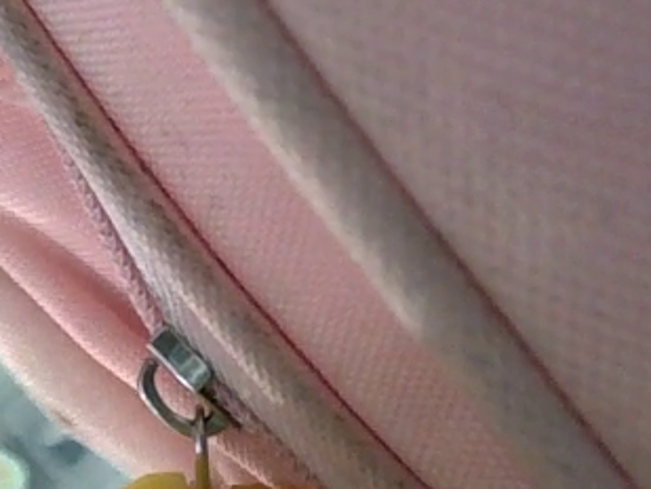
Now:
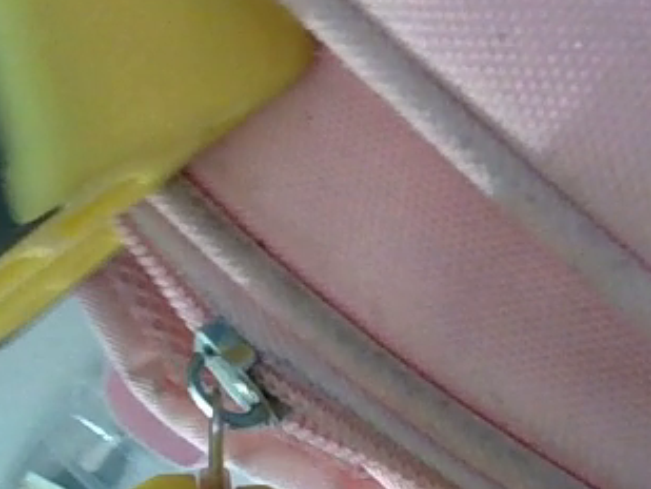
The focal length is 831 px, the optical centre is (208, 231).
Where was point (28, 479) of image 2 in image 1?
out of view
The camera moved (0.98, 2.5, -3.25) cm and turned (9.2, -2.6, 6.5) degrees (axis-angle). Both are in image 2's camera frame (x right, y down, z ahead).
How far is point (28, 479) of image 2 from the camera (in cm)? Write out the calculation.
In image 1: out of view, so can't triangulate
Depth by eye ≈ 24.3 cm
